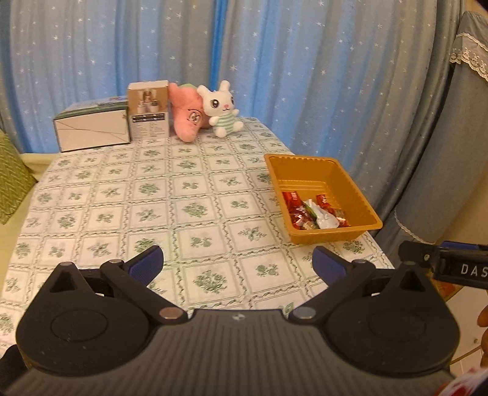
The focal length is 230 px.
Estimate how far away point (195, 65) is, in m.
0.78
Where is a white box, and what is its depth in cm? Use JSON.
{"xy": [88, 124], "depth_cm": 59.5}
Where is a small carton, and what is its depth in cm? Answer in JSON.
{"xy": [146, 98], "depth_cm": 63.3}
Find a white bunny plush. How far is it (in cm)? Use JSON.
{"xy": [219, 106], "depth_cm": 70.2}
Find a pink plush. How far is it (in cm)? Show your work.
Position in the image: (187, 105)
Endpoints: (172, 113), (203, 108)
Apparent size = sqrt((203 - 172)^2 + (113 - 108)^2) = 31 px
Physical size ≈ 10.5 cm
Depth = focal length * physical size / apparent size = 230 * 10.5 / 31 = 77.9 cm
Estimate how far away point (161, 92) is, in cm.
63.9
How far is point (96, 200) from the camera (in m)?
0.46
